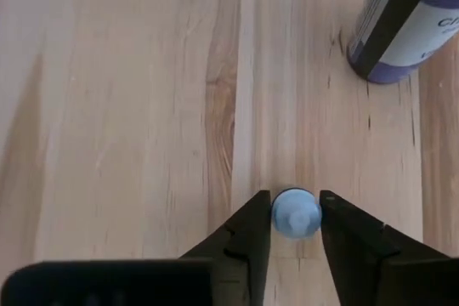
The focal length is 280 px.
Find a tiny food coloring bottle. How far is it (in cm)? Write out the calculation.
Position in the image: (296, 212)
Edges: (296, 188), (296, 238)
Span in pixels = 238 − 188 = 50 px
True span ≈ 1.7 cm
Distance from the camera = focal length × true span / span in pixels = 280 × 1.7 / 50 = 9.5 cm
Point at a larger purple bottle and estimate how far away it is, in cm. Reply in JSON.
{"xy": [412, 38], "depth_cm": 9.1}
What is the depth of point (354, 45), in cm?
12.1
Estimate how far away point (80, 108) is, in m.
0.137
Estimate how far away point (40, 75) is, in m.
0.140
